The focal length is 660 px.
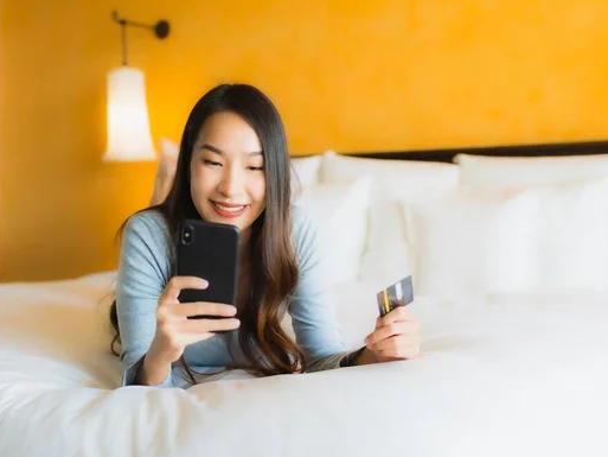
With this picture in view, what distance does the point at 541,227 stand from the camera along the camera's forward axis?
6.01 feet

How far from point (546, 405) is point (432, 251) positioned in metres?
0.92

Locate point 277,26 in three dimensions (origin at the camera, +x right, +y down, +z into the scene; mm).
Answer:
(-112, -862, 2808)

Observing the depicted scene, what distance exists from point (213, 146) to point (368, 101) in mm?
1600

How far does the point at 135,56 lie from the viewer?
10.7ft

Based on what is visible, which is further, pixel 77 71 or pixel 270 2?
pixel 77 71

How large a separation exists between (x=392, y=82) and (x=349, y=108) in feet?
0.71

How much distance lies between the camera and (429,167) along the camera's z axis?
2191 mm

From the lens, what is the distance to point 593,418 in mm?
1014

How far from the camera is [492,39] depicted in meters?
2.27

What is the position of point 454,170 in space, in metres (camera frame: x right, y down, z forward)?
(0.50, -0.19, 2.17)

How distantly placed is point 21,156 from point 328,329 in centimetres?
302

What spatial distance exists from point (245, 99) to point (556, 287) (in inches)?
43.2

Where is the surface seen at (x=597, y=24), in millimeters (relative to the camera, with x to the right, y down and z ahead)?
(935, -649, 2088)

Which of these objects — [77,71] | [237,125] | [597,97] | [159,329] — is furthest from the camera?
[77,71]

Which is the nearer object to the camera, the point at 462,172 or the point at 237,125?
the point at 237,125

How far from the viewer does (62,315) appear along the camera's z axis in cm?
160

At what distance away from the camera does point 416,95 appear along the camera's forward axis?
246 centimetres

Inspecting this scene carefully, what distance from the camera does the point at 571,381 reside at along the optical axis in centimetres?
104

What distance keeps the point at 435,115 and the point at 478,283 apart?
0.86 meters

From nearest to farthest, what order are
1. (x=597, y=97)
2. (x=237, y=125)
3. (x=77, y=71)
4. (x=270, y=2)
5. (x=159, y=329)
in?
(x=159, y=329)
(x=237, y=125)
(x=597, y=97)
(x=270, y=2)
(x=77, y=71)

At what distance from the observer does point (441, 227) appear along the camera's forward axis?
6.09ft

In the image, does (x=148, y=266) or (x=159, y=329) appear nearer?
(x=159, y=329)
